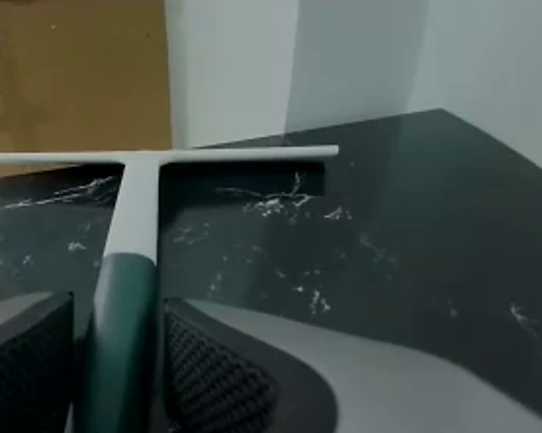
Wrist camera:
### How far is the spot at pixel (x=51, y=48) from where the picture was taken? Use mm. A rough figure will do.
About 334 mm.

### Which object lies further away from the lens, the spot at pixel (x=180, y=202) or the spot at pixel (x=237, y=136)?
The spot at pixel (x=237, y=136).

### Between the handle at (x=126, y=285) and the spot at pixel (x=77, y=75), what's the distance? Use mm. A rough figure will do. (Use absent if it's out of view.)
About 465 mm.

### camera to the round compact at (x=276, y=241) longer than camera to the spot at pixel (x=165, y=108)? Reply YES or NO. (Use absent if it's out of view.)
absent

